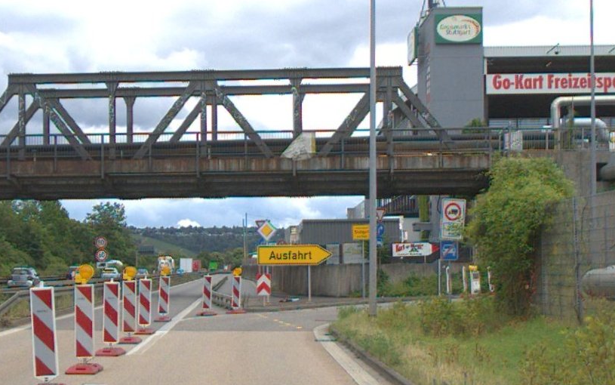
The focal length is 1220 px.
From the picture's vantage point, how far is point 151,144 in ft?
208

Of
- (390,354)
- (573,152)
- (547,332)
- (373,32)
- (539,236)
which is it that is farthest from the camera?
(573,152)

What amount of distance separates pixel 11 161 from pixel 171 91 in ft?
33.1

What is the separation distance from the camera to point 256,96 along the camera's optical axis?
71.6m

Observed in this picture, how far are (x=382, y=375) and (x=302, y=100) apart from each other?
5407 cm

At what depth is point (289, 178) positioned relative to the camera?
65018 millimetres

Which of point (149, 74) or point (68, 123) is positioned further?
point (68, 123)

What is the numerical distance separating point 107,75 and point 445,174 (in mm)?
18891

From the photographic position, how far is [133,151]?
69474 millimetres

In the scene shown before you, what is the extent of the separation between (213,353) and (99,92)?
51.1m

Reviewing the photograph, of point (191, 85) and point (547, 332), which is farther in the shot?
point (191, 85)

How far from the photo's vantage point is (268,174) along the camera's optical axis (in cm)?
6479

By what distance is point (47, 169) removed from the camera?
2507 inches

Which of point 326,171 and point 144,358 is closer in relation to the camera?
point 144,358

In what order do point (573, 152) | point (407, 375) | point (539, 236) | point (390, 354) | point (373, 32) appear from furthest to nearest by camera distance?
point (573, 152)
point (373, 32)
point (539, 236)
point (390, 354)
point (407, 375)

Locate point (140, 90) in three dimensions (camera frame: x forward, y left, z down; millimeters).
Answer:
(71785, 9827, -5688)

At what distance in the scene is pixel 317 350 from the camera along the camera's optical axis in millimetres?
23413

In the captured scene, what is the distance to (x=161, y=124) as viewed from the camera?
66.1 m

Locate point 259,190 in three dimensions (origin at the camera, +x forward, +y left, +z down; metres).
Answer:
(65.62, 2.57, -0.11)

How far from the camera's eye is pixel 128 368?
18648mm

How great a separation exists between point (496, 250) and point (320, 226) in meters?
45.1

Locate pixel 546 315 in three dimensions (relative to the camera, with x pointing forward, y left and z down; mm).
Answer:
(23415, -4554, 2252)

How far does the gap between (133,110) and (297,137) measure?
43.5ft
